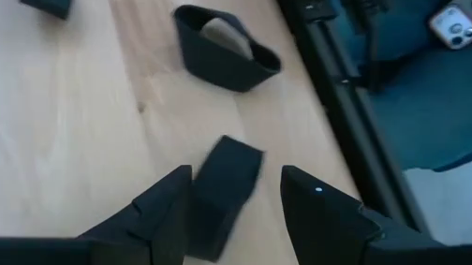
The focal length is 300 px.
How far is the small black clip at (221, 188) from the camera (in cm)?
12.6
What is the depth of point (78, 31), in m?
0.146
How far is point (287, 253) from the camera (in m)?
0.136
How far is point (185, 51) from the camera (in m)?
0.146
